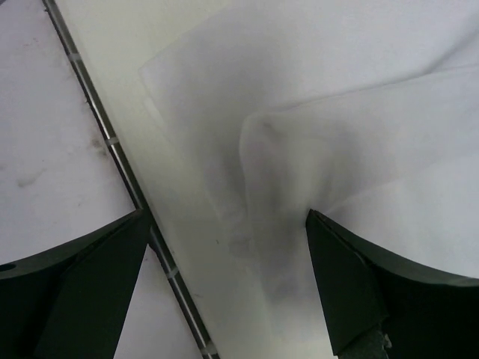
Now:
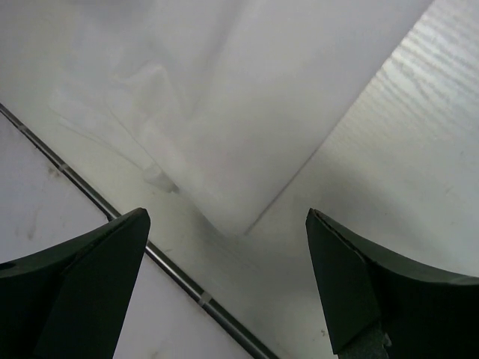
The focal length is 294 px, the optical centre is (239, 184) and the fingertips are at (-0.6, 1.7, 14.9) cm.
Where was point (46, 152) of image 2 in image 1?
[97, 112]
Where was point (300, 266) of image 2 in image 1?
out of view
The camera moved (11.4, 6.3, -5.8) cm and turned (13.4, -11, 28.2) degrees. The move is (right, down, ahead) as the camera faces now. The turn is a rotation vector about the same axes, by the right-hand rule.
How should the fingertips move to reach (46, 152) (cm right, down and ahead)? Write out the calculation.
Match in image 1: (97, 112)
Lens distortion: small
With the camera's turn undone = (97, 112) rotated by (-13.4, 11, -28.2) degrees = (161, 239)
Disparity in x = 161 - 46 = 115 px
Pixels from centre = 161 - 239 = -78 px
Depth = (focal length · move right - pixels from centre · move ahead) / disparity = (294 · 11.4 - (-78) · (-5.8)) / 115 = (3351.6 - 452.4) / 115 = 2899.2 / 115 = 25.2 cm
Right of the camera ≈ -16.8 cm
Down from the camera ≈ -2.7 cm
From the fingertips = (right, down, depth) - fingertips = (-16.8, -2.7, 25.2) - (-0.6, 1.7, 14.9) = (-16.2, -4.4, 10.3) cm
Between the fingers? no
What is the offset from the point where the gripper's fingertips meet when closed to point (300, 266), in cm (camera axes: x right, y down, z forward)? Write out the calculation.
Match in image 1: out of view, so can't triangulate
Estimated depth ≈ 19.4 cm
Right of the camera = (x - centre x) · depth / focal length = (300 - 239) · 19.4 / 294 = 4.0 cm
Down from the camera = (y - centre y) · depth / focal length = (266 - 184) · 19.4 / 294 = 5.4 cm
From the fingertips = (right, down, depth) - fingertips = (4.0, 5.4, 19.4) - (-0.6, 1.7, 14.9) = (4.6, 3.7, 4.5) cm
Between the fingers? no
